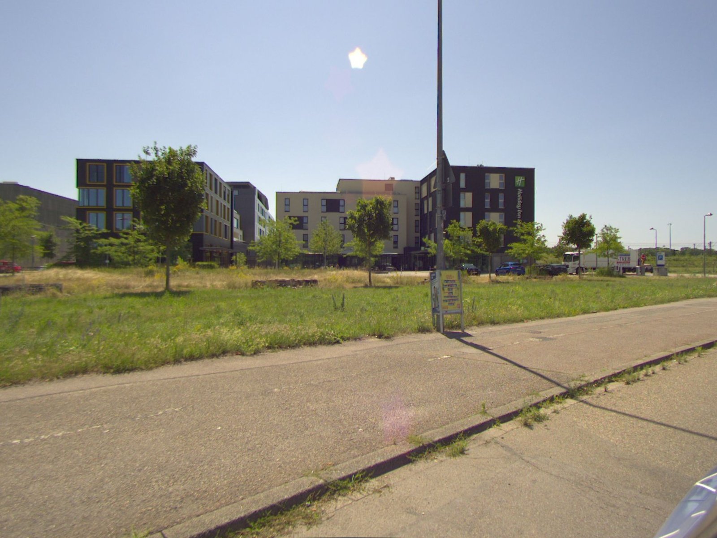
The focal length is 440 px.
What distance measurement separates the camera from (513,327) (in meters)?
9.92

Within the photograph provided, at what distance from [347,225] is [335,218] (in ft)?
167

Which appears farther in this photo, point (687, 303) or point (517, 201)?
point (517, 201)

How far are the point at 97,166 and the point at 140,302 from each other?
61906 mm

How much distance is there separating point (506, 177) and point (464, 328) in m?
66.7

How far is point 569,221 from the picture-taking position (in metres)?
40.6

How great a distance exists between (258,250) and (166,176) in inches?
1026

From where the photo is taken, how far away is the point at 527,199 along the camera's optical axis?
71163mm

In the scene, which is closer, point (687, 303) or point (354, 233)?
point (687, 303)

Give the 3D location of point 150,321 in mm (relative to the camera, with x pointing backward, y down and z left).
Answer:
(-9509, 1085, 4477)

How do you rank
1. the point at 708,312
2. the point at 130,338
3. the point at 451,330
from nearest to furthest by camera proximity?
the point at 130,338 < the point at 451,330 < the point at 708,312

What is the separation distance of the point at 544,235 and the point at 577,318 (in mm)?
40521

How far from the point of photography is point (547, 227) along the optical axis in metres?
49.6

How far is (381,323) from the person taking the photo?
8.54 meters

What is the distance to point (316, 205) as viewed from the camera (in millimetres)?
77326

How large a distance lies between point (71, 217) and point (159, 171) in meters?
49.8

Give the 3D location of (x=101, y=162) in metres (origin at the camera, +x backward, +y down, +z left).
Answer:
(-64.16, -14.94, 37.42)

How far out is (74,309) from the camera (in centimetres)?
1216

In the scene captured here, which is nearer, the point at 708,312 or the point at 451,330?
the point at 451,330

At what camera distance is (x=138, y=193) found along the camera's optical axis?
19595mm

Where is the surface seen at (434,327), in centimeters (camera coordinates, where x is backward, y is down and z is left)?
(-952, 119, -163)

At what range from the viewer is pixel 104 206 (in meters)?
64.4

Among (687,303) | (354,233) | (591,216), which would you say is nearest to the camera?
(687,303)
